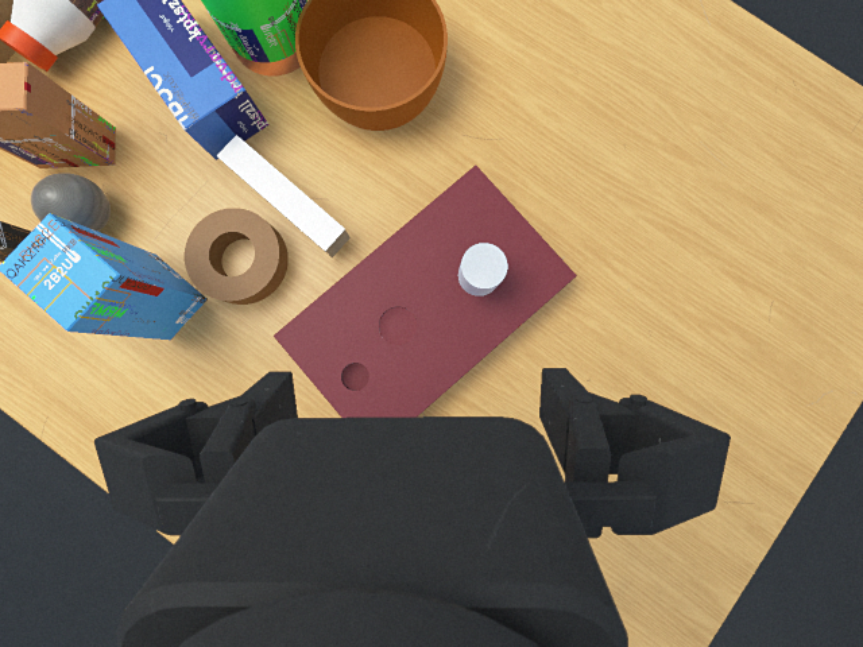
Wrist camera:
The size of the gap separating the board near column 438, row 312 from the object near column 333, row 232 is 21 millimeters.
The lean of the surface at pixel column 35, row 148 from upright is 0 degrees.
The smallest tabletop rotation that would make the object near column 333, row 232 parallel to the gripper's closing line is 42 degrees.
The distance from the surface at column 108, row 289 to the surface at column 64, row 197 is 109 millimeters.
